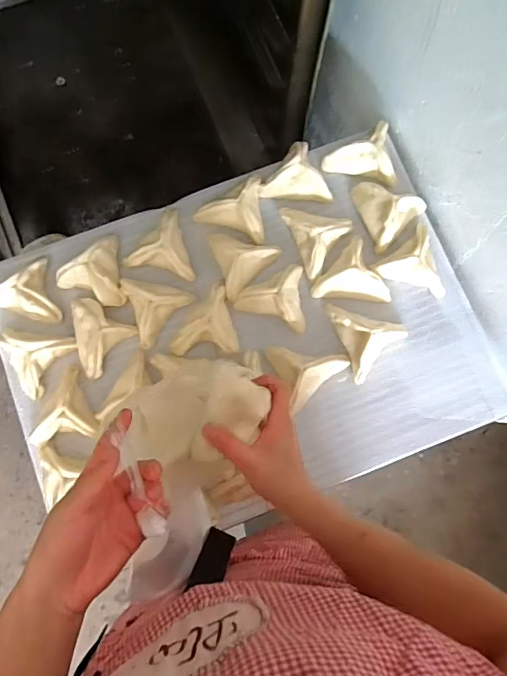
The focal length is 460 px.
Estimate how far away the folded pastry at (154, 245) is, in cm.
69.1
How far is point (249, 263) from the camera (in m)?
0.67
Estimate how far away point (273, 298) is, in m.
0.67
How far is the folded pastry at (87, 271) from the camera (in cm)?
68.3
